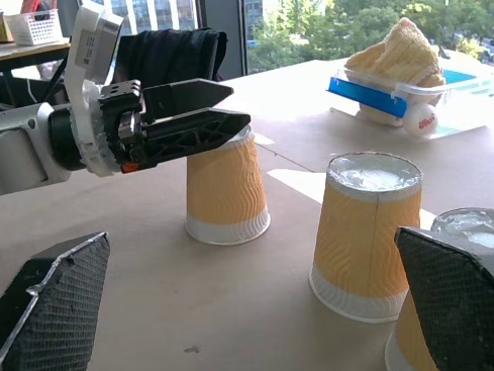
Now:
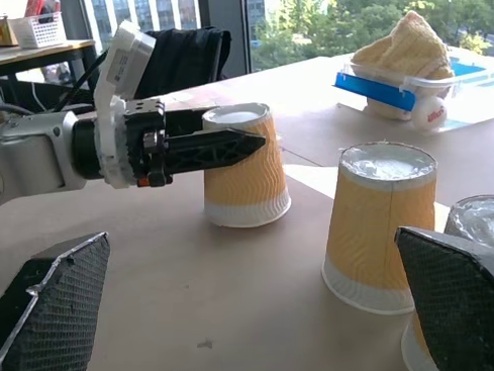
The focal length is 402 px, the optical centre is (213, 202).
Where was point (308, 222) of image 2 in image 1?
[297, 229]
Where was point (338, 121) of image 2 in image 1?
[331, 126]
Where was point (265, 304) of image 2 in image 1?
[252, 311]
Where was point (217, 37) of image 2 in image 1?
[213, 38]
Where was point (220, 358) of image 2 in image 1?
[206, 365]
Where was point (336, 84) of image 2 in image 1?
[330, 89]
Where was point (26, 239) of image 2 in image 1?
[17, 241]
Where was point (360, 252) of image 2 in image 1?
[346, 261]
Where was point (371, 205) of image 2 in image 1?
[357, 215]
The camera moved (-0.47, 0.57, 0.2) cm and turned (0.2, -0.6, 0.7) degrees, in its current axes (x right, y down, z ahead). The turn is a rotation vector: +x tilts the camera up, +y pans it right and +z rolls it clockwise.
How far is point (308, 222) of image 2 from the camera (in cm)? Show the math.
Match in image 1: (297, 229)
Lens distortion: small
Without the rotation = (297, 229) rotated by (-0.2, 0.6, -0.7) degrees = (302, 229)
Shift in y = 229 - 222 = 7 px, too small to triangulate
Depth ~ 33.3 cm
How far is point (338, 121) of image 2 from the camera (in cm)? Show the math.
Match in image 1: (331, 126)
Lens distortion: small
Without the rotation = (331, 126) rotated by (-0.2, 0.6, -0.7) degrees = (335, 126)
Shift in y = 126 - 121 = 5 px, too small to triangulate
Depth ~ 53.1 cm
